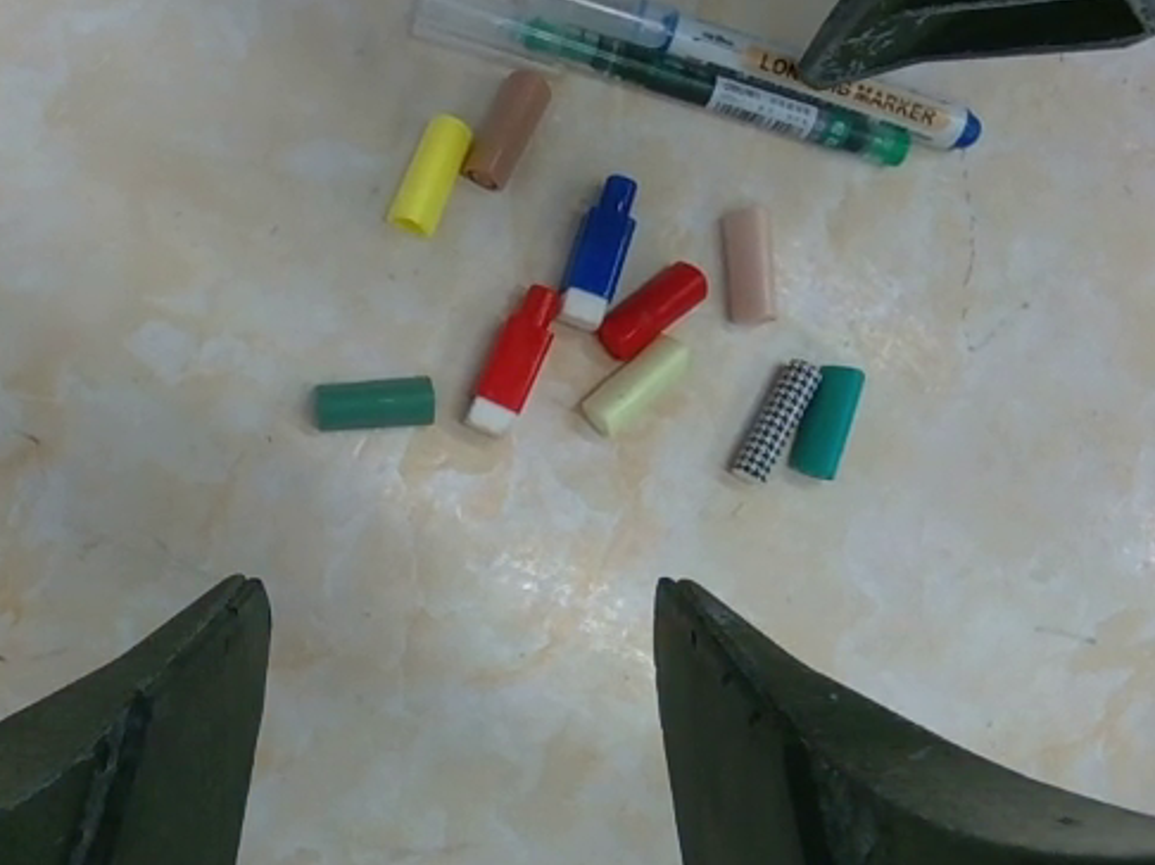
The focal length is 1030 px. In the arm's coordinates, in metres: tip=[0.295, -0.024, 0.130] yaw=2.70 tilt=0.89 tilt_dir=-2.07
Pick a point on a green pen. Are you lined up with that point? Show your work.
Green pen: at (474, 22)
Going straight down, the gripper lands at: (429, 561)
Gap right in the picture ~ 0.012 m
Gap up in the picture ~ 0.146 m
Picture right, in the arm's axes = (cos(yaw), sin(yaw)) = (cos(2.70), sin(2.70)) = (-0.904, 0.427)
Picture up, in the arm's axes = (-sin(yaw), cos(yaw)) = (-0.427, -0.904)
Move = gap right * picture right + gap up * picture up = 0.012 * (-0.904, 0.427) + 0.146 * (-0.427, -0.904) = (-0.073, -0.127) m
New position = tip + move = (0.295, -0.024) + (-0.073, -0.127) = (0.222, -0.151) m
Length of the move = sqrt((-0.073)**2 + (-0.127)**2) = 0.146 m
Lined up (within 0.02 m)? 0.146 >= 0.02, so no
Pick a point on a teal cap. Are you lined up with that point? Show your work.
Teal cap: at (830, 414)
Going straight down, the gripper lands at: (429, 561)
Gap right in the picture ~ 0.110 m
Gap up in the picture ~ 0.040 m
Picture right, in the arm's axes = (cos(yaw), sin(yaw)) = (cos(2.70), sin(2.70)) = (-0.904, 0.427)
Picture up, in the arm's axes = (-sin(yaw), cos(yaw)) = (-0.427, -0.904)
Move = gap right * picture right + gap up * picture up = 0.110 * (-0.904, 0.427) + 0.040 * (-0.427, -0.904) = (-0.117, 0.011) m
New position = tip + move = (0.295, -0.024) + (-0.117, 0.011) = (0.178, -0.013) m
Length of the move = sqrt((-0.117)**2 + 0.011**2) = 0.118 m
Lined up (within 0.02 m)? 0.118 >= 0.02, so no
